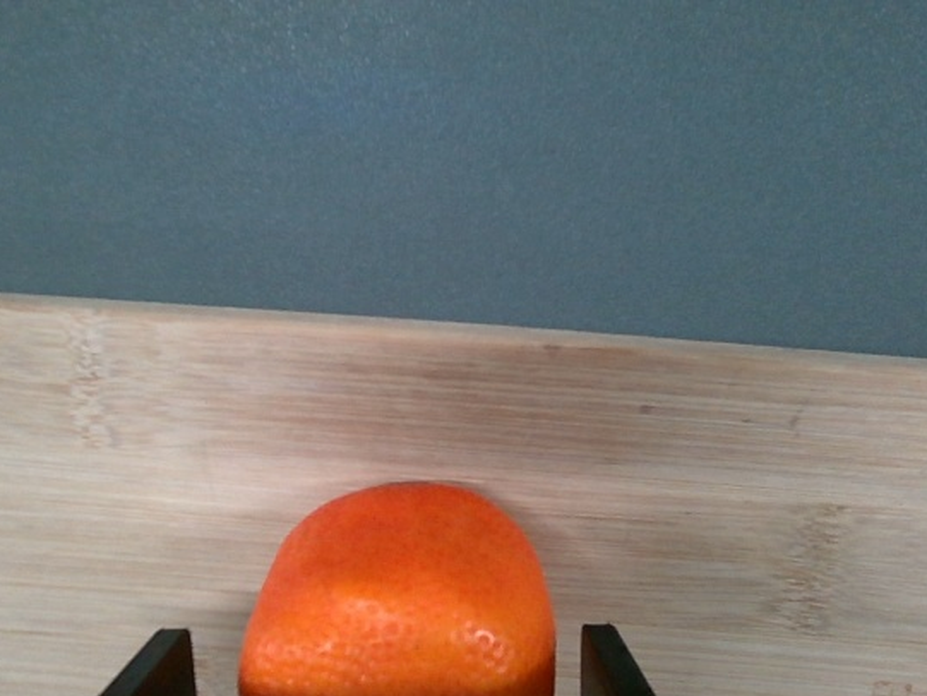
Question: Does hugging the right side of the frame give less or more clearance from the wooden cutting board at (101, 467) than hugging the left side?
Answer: More

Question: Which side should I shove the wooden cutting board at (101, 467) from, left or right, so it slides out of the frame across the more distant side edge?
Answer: Left

